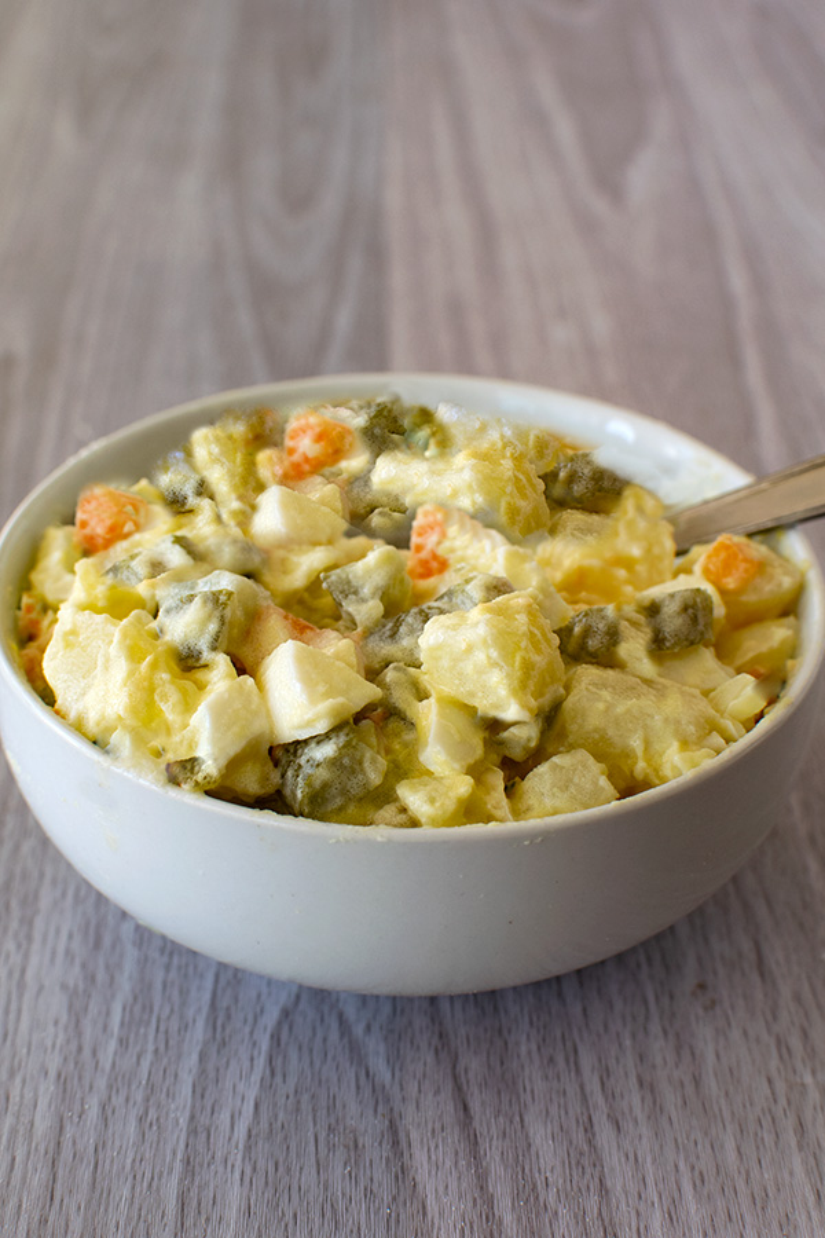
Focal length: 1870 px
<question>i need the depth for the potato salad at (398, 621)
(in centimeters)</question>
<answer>33.9 centimeters or so.</answer>
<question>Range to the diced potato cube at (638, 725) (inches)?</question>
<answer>Depth: 12.8 inches.</answer>
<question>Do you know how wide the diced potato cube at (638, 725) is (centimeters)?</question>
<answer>Somewhere near 2.0 centimeters.</answer>
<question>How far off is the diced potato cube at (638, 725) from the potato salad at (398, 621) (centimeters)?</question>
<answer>approx 4.8 centimeters</answer>
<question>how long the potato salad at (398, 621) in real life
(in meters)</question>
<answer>close to 0.141 meters</answer>
